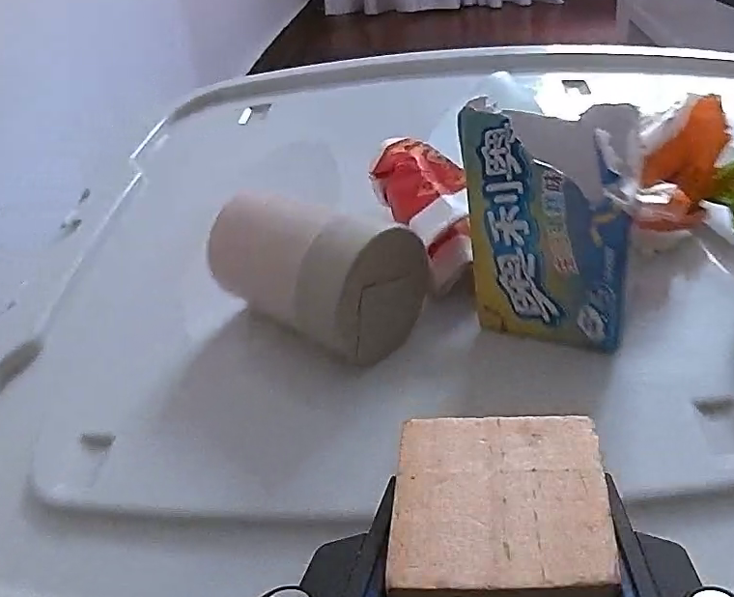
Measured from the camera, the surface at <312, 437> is 7.6 inches away.
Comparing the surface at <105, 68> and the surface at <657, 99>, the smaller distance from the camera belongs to the surface at <657, 99>.
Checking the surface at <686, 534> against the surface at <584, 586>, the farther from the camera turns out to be the surface at <686, 534>.
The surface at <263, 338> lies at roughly 9.2 inches from the camera.
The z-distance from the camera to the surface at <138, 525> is 7.0 inches.
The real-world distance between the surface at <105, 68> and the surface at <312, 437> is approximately 30.7 inches.
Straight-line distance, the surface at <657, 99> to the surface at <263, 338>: 11.9 inches.
